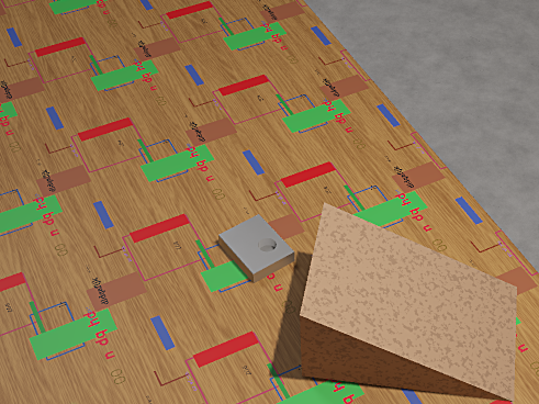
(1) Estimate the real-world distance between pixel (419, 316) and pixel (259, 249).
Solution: roughly 0.186 m
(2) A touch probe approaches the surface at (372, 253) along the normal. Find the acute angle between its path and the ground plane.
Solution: roughly 65°
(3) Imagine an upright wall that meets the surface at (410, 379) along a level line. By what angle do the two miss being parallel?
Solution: roughly 0°
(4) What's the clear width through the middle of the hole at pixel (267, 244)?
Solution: roughly 0.018 m
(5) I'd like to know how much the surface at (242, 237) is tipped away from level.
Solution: roughly 0°
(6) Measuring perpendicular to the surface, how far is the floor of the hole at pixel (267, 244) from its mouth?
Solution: roughly 0.011 m
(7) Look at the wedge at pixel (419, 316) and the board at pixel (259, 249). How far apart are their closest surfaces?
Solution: roughly 0.030 m
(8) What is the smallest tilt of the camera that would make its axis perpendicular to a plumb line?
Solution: roughly 46°
